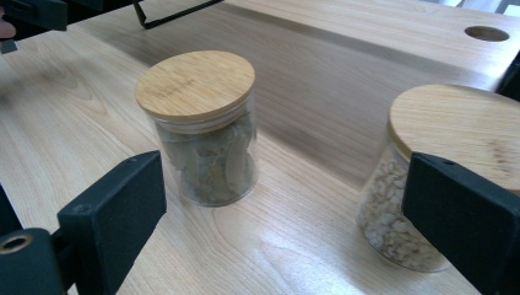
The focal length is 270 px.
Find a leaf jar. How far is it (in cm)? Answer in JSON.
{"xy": [205, 132], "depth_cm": 14.0}
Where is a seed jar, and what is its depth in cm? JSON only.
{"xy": [390, 209], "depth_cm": 13.7}
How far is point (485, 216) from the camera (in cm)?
6.3
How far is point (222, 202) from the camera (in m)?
0.19
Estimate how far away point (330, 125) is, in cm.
24.2
